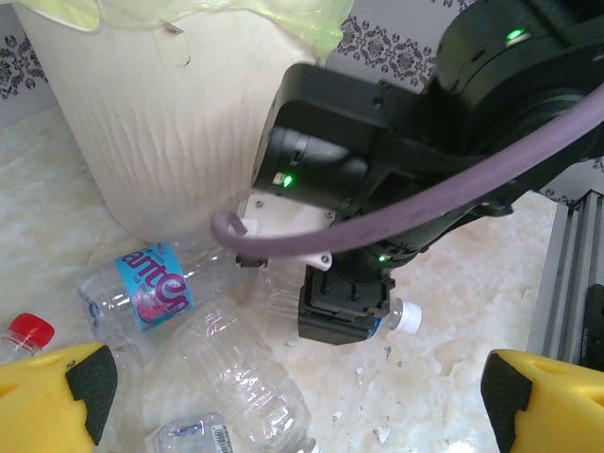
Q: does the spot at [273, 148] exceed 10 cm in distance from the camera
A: Yes.
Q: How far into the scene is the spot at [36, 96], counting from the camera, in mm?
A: About 512 mm.
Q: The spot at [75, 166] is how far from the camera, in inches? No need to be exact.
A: About 19 in.
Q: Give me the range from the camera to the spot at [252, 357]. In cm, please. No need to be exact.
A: About 36 cm.
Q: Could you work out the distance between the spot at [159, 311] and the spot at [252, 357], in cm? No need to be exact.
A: About 10 cm.
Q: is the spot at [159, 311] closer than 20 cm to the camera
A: No.
